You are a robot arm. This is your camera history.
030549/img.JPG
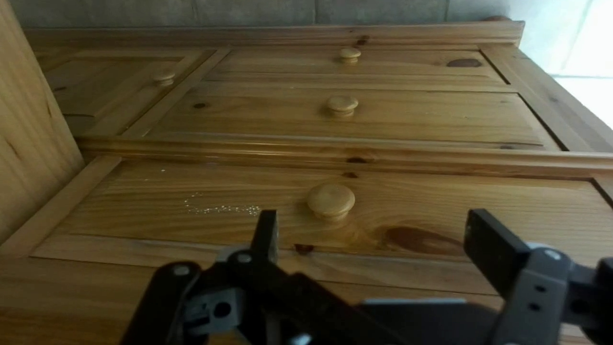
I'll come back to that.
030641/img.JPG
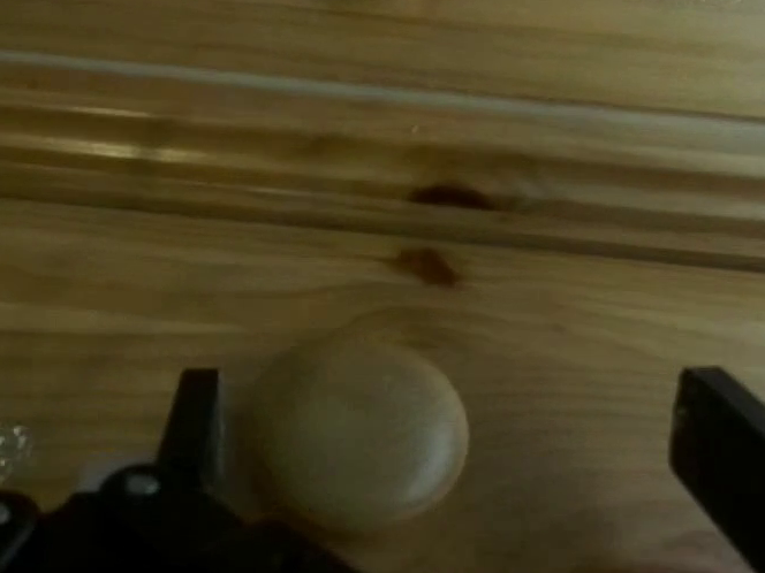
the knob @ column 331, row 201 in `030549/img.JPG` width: 4.3 centimetres
